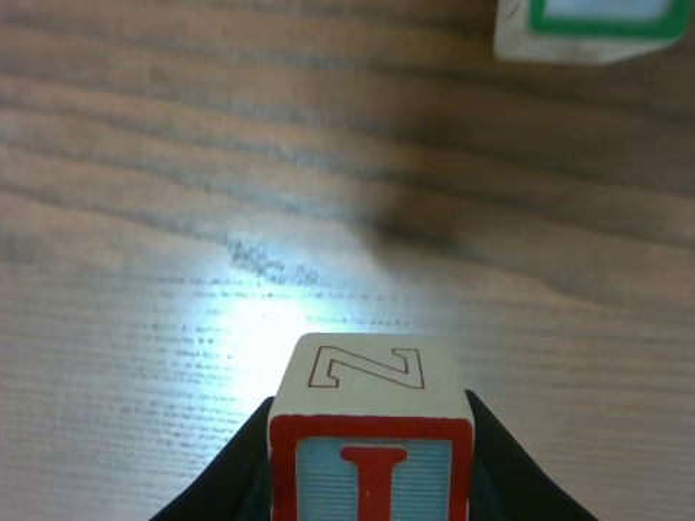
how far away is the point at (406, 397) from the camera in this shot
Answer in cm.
The camera is 7.4 centimeters from the point at (406, 397).
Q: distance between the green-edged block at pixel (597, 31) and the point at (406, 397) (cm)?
It's about 7.7 centimeters.
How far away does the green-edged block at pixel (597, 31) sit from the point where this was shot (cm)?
The camera is 8.8 centimeters from the green-edged block at pixel (597, 31).
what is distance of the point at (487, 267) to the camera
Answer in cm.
Roughly 13.4 centimeters from the viewpoint.
